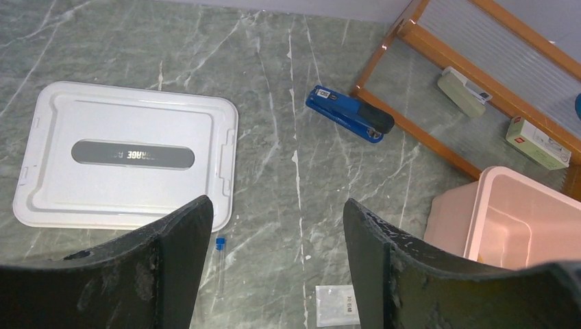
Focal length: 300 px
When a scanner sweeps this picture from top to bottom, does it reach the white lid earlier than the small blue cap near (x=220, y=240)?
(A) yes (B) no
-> (A)
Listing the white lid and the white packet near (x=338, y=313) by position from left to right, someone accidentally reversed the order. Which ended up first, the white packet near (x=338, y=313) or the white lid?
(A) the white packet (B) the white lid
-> (A)
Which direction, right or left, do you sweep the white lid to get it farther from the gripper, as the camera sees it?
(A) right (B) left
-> (B)
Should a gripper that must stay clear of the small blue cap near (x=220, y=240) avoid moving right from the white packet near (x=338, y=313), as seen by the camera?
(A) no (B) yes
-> (A)
